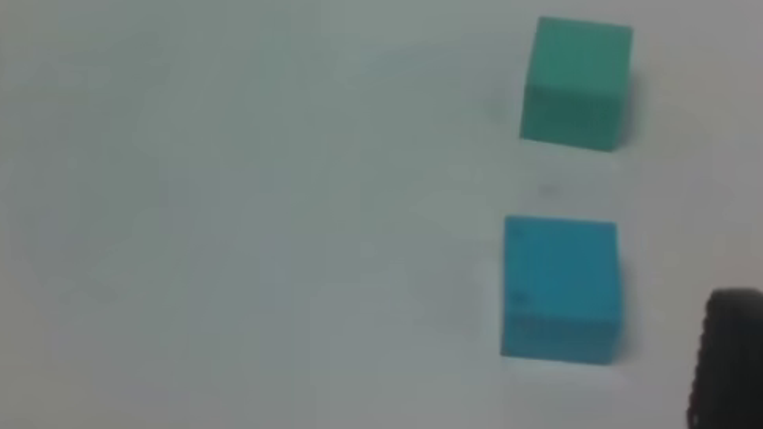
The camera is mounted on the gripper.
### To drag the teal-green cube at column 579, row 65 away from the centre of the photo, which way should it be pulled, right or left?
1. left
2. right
2

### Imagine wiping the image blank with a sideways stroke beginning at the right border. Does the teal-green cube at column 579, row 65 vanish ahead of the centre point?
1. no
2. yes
2

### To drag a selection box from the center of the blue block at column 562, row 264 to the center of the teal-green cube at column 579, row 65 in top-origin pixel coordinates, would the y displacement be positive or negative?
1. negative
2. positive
1

